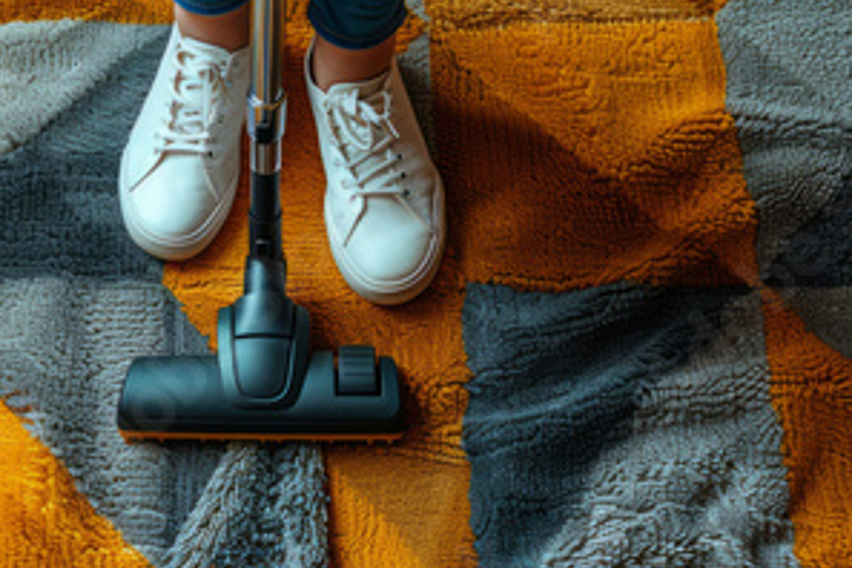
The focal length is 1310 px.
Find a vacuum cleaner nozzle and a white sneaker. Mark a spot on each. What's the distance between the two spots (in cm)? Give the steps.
Vacuum cleaner nozzle: at (262, 380), depth ≈ 114.0 cm
White sneaker: at (377, 187), depth ≈ 126.1 cm
Difference in the image plane ≈ 20.6 cm
Depth difference = 126.1 - 114.0 = 12.1 cm
Distance = √(difference in the image plane² + depth difference²) = √(20.6² + 12.1²) = 23.9 cm
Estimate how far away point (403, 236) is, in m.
1.248
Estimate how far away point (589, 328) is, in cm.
123.7
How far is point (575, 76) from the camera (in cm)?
137.1
